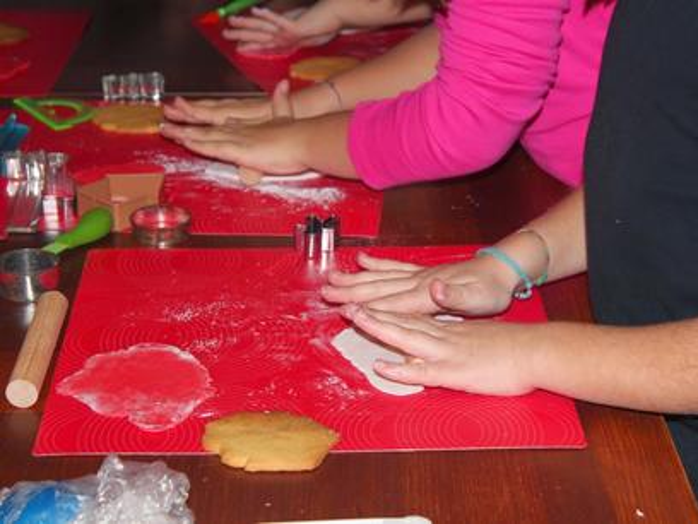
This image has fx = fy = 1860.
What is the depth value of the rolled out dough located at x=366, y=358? 1.39 meters
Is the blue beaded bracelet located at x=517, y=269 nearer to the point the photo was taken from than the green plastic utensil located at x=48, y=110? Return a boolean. true
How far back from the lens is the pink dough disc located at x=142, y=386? 1.34 meters
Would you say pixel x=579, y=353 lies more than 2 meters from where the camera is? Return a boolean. false
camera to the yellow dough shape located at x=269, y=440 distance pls 1.27 meters
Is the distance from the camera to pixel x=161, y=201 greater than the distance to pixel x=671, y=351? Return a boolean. true
